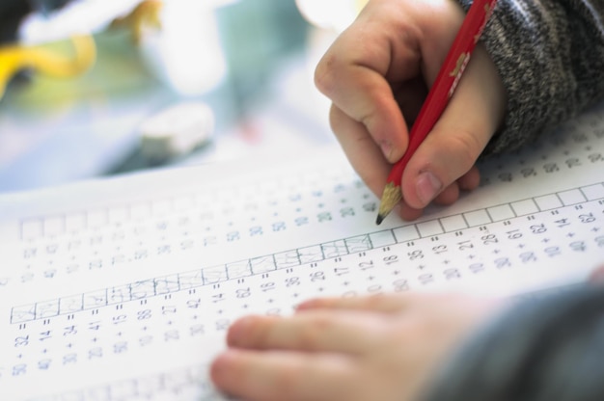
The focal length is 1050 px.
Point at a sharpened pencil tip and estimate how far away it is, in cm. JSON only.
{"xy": [388, 200], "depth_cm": 41.8}
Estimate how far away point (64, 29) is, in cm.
60.5
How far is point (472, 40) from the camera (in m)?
0.421
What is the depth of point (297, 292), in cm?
39.8
